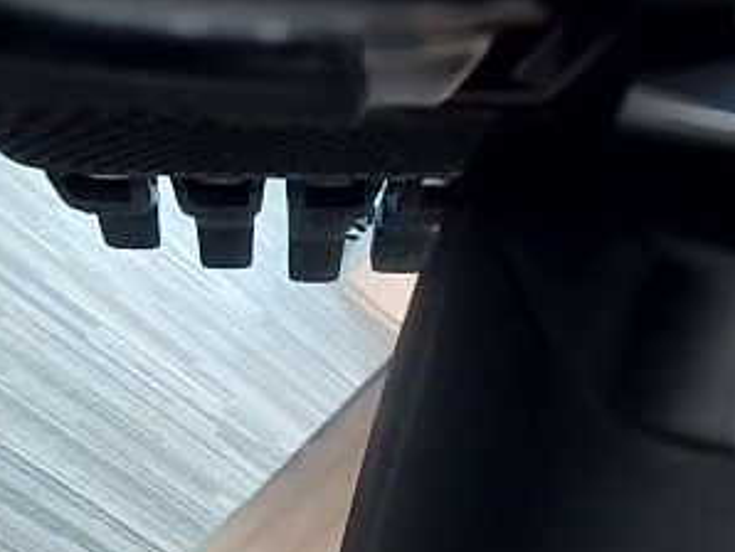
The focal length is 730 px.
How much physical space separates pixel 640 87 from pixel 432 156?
22 mm

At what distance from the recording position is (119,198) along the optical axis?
11.7cm

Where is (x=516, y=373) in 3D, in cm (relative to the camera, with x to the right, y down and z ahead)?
(0.9, 0.6, 4.8)

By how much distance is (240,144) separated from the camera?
0.238ft

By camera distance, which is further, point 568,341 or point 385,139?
point 385,139

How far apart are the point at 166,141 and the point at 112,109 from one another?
0.43 inches

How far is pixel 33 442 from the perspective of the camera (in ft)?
3.562

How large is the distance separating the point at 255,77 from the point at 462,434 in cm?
2.9

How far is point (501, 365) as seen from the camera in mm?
49

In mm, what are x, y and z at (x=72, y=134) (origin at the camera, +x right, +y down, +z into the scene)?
(-28, -13, 68)

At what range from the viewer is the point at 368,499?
6.1 cm

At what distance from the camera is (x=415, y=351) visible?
57 millimetres

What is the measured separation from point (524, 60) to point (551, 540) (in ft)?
0.104

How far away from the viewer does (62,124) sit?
0.210 feet

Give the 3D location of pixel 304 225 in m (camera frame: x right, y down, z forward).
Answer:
(-0.012, -0.009, 0.140)

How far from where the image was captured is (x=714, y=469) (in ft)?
0.143

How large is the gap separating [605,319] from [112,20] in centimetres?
3.6

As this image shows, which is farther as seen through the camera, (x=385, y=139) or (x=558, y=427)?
(x=385, y=139)

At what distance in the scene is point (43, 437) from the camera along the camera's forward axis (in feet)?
3.642
